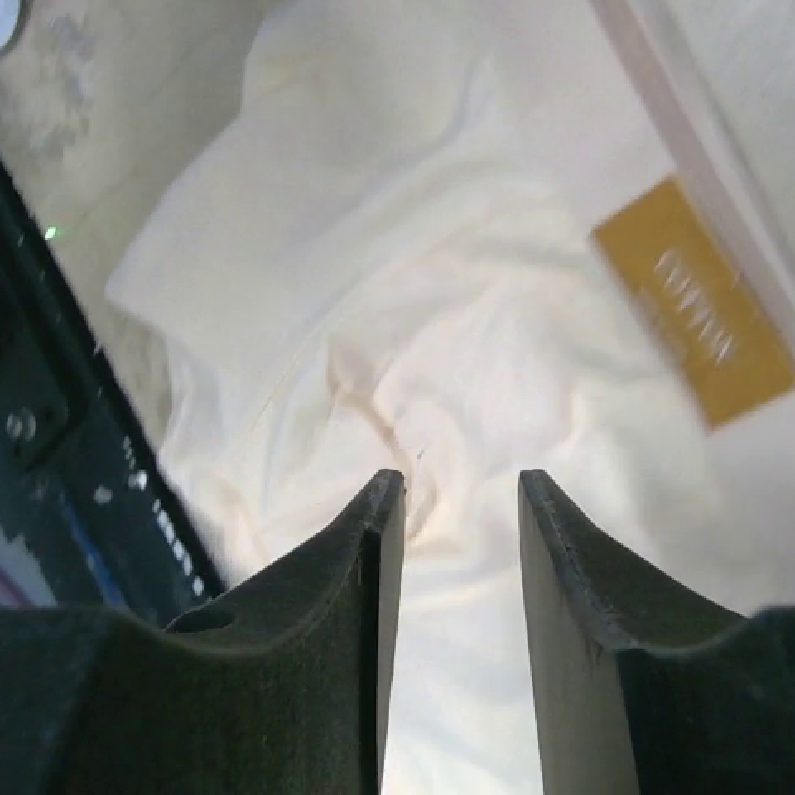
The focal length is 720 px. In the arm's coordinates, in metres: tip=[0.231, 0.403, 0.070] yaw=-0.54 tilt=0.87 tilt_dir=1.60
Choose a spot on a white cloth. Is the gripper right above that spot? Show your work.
White cloth: at (370, 282)
Spot straight below the gripper: (576, 431)
Gap right in the image ≈ -0.070 m
Gap up in the image ≈ 0.039 m
Image right, in the arm's axes = (cos(yaw), sin(yaw)) = (cos(-0.54), sin(-0.54)) = (0.858, -0.514)
Image up, in the arm's axes = (-sin(yaw), cos(yaw)) = (0.514, 0.858)
Move = gap right * image right + gap up * image up = -0.070 * (0.858, -0.514) + 0.039 * (0.514, 0.858) = (-0.040, 0.069) m
Goal = tip + move = (0.231, 0.403) + (-0.040, 0.069) = (0.191, 0.472) m
Length of the move = sqrt((-0.040)^2 + 0.069^2) = 0.080 m
Lined up (within 0.02 m)? 0.080 >= 0.02, so no
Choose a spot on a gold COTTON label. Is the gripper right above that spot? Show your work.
Gold COTTON label: at (681, 280)
Spot straight below the gripper: (576, 431)
Gap right in the image ≈ 0.027 m
Gap up in the image ≈ 0.041 m
Image right, in the arm's axes = (cos(yaw), sin(yaw)) = (cos(-0.54), sin(-0.54)) = (0.858, -0.514)
Image up, in the arm's axes = (-sin(yaw), cos(yaw)) = (0.514, 0.858)
Move = gap right * image right + gap up * image up = 0.027 * (0.858, -0.514) + 0.041 * (0.514, 0.858) = (0.044, 0.021) m
Goal = tip + move = (0.231, 0.403) + (0.044, 0.021) = (0.275, 0.424) m
Length of the move = sqrt(0.044^2 + 0.021^2) = 0.049 m
Lined up (within 0.02 m)? 0.049 >= 0.02, so no
